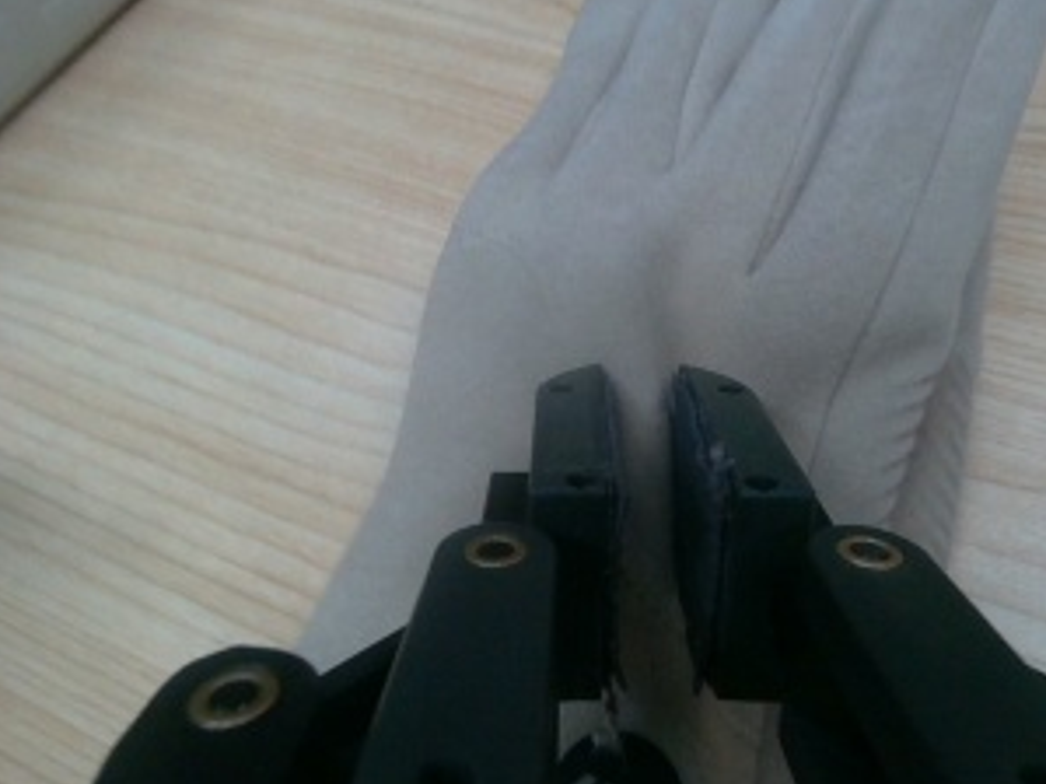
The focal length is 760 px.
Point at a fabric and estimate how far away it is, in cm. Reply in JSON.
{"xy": [725, 218], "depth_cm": 13.2}
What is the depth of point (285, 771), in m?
0.050
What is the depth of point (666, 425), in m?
0.111
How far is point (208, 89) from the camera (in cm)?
20.7
